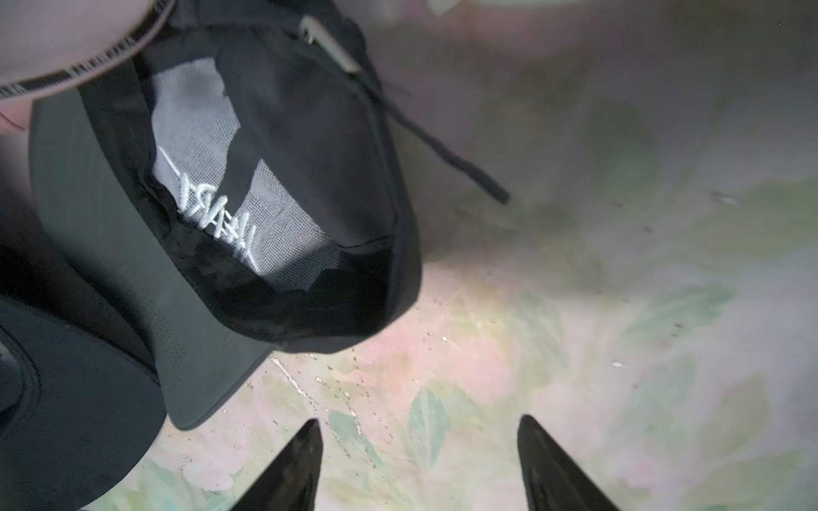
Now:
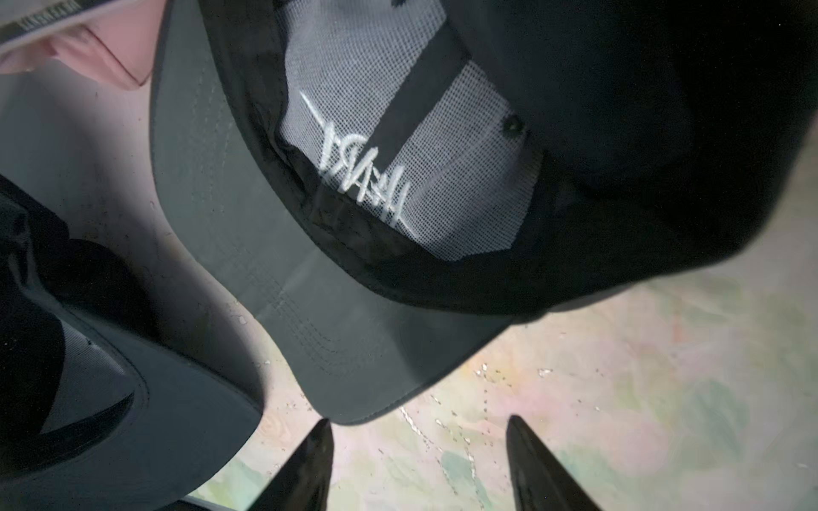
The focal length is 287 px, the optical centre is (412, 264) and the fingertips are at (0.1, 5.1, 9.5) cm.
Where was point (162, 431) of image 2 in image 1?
[58, 425]
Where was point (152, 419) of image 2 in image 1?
[46, 411]
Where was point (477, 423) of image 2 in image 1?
[351, 374]
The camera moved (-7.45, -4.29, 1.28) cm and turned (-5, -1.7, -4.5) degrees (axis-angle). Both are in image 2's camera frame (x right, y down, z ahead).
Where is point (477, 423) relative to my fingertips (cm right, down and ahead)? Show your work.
Same point in image 1: (351, 374)
Lens distortion: small
Without the rotation = (351, 374) rotated by (5, 1.7, 4.5) degrees = (354, 341)
Shift in x = 354 - 477 = -123 px
Pixels from centre = 354 - 412 = -58 px
Depth = (focal length × move right - pixels from centre × move ahead) / shift = (287 × (-7.45) - (-58) × 1.28) / (-123) = (-2138.15 - (-74.24)) / (-123) = -2063.91 / (-123) = 16.8 cm
Right of the camera ≈ 3.8 cm
Down from the camera ≈ 8.7 cm
From the fingertips = (right, down, depth) - fingertips = (3.8, 8.7, 16.8) - (0.1, 5.1, 9.5) = (3.7, 3.6, 7.3) cm
Is that point where the fingertips would close? no
